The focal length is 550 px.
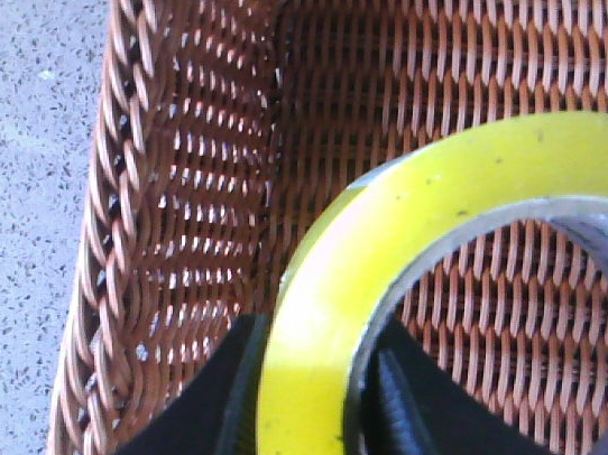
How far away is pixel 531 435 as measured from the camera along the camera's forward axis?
0.194 m

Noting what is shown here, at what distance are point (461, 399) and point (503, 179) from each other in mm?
34

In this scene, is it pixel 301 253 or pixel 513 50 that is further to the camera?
pixel 513 50

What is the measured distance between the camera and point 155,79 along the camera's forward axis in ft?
0.521

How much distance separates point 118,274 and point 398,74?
0.122 meters

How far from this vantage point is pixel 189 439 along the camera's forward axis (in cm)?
7.0

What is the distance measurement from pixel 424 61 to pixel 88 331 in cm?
14.6

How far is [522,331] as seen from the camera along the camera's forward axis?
0.195 metres

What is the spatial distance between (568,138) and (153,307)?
0.123 meters

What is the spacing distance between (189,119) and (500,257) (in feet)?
0.388

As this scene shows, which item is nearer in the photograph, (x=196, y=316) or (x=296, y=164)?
(x=196, y=316)

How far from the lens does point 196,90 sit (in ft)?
0.575

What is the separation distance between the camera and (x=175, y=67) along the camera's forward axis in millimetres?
167

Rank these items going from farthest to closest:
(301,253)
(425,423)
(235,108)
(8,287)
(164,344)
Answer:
(8,287)
(235,108)
(164,344)
(301,253)
(425,423)

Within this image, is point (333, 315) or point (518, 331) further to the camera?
point (518, 331)

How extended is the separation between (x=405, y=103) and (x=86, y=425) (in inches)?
5.75

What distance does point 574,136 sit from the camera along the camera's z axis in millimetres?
85

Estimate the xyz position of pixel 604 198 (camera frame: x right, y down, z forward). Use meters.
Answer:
(0.048, -0.005, 0.086)

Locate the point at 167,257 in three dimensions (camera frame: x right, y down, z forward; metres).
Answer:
(-0.041, 0.009, 0.169)

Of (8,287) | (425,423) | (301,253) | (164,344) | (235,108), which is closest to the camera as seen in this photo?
(425,423)

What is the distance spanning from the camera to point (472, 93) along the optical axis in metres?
0.202

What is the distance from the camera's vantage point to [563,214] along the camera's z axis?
3.48 inches

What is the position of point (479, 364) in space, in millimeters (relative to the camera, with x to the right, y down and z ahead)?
(63, 49, 196)
